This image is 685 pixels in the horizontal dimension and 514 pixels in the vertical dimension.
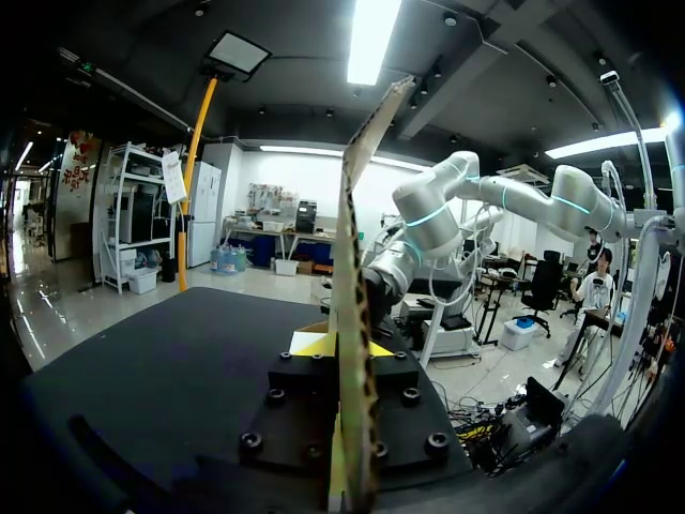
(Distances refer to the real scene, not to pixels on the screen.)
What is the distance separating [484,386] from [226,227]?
193.56 inches

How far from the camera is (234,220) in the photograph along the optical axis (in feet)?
14.083

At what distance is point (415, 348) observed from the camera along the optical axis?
170.6 centimetres

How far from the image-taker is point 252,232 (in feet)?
14.000

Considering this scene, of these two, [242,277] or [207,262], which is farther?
[207,262]

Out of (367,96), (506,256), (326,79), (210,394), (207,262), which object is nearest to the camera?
(210,394)

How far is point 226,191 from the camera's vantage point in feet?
13.887

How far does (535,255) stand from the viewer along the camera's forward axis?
448.5 centimetres

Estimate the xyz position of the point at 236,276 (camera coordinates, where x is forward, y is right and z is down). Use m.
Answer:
(3.416, -1.786, 0.423)

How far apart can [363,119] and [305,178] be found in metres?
1.837

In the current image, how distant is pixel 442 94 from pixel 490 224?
2230 mm

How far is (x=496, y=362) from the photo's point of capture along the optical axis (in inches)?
60.61

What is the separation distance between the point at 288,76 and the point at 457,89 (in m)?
2.591

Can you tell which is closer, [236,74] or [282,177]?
[236,74]

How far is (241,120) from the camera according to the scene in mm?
4181

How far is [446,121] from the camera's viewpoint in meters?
3.553

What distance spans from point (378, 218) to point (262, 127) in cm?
331.5

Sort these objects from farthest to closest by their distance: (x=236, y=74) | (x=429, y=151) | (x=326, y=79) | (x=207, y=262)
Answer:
(x=429, y=151) > (x=207, y=262) > (x=326, y=79) > (x=236, y=74)

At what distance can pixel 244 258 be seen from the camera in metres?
3.700

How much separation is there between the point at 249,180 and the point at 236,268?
232.7 centimetres

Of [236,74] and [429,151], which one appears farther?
[429,151]

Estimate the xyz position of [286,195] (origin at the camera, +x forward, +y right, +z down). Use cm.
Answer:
(482.5, -129.2, -124.3)

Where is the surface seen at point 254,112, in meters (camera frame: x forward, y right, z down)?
(4.166, -2.055, -3.154)
